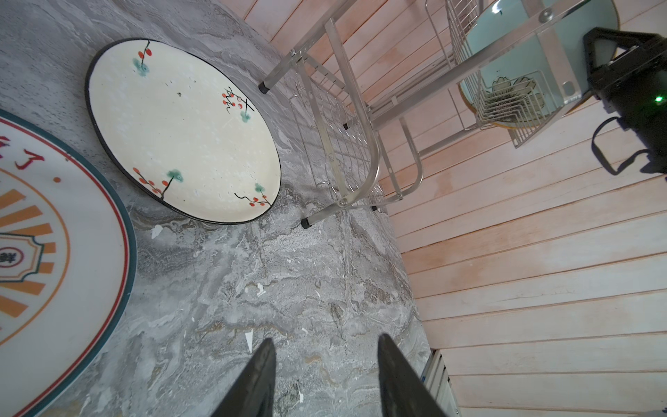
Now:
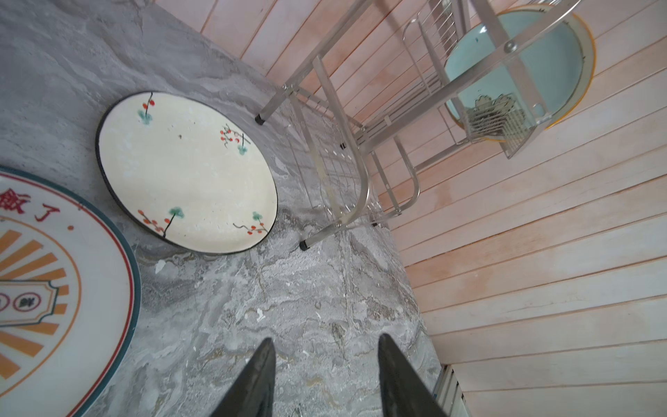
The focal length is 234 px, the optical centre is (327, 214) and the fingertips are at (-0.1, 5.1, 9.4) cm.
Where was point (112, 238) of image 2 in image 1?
[105, 195]
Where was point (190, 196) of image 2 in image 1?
[190, 160]
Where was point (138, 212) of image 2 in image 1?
[133, 170]
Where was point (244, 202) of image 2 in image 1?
[247, 172]
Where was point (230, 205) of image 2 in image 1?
[231, 174]
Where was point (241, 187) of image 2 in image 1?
[243, 156]
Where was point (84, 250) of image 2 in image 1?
[72, 206]
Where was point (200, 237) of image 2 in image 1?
[200, 204]
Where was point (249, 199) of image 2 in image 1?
[252, 170]
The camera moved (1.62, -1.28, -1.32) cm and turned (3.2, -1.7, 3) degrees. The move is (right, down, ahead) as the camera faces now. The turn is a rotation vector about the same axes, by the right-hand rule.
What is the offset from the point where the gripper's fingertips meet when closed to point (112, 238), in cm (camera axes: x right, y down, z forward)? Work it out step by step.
Same point in image 1: (105, 195)
Lens distortion: small, but non-square pixels can throw off triangulation
Estimated depth ≈ 18.9 cm
Right of the camera ≈ -17.4 cm
Down from the camera ≈ 1.7 cm
From the fingertips = (right, down, depth) - fingertips = (-17.4, 1.7, 18.9) - (-0.1, 5.1, 9.4) = (-17.3, -3.4, 9.5) cm
If I closed now, would that point be between the fingertips? no
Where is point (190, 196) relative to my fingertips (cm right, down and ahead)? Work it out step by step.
Same point in image 1: (190, 160)
Lens distortion: small, but non-square pixels can throw off triangulation
Estimated depth ≈ 26.1 cm
Right of the camera = (x - centre x) · depth / focal length = (190 - 327) · 26.1 / 234 = -15.3 cm
Down from the camera = (y - centre y) · depth / focal length = (196 - 214) · 26.1 / 234 = -2.0 cm
From the fingertips = (right, down, depth) - fingertips = (-15.3, -2.0, 26.1) - (-0.1, 5.1, 9.4) = (-15.2, -7.1, 16.7) cm
If I closed now, would that point be between the fingertips? no
